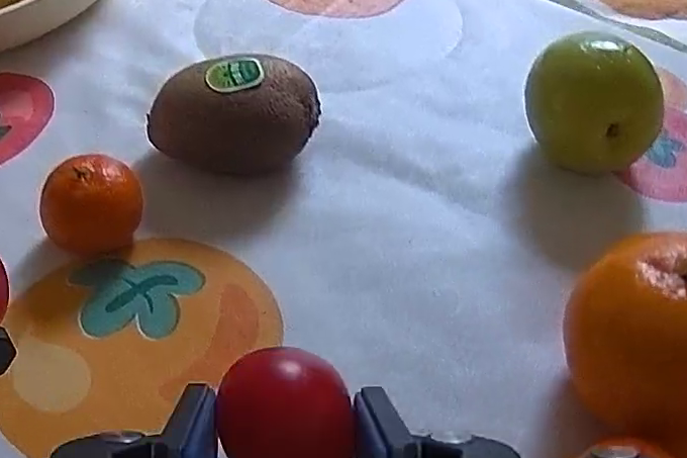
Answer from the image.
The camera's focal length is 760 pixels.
[request] Which way across the photo must the green apple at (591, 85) be dragged so that it reaches the kiwi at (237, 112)? Answer right or left.
[reply] Left
[request] Considering the gripper fingers open to 1in, is the kiwi narrow enough to fit between them?
[reply] No
